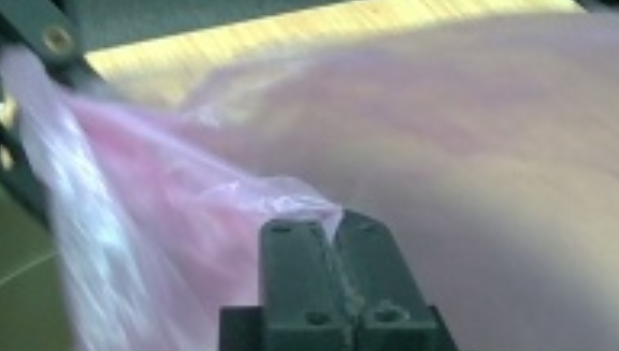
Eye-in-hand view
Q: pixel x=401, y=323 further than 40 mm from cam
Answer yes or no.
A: yes
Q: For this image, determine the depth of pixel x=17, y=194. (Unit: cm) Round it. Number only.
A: 15
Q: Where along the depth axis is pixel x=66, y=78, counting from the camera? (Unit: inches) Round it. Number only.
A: 6
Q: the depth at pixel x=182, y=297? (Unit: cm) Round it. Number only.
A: 12
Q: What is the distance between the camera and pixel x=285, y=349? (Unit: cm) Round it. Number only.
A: 8
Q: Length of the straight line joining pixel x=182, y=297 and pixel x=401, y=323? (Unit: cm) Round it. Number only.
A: 5
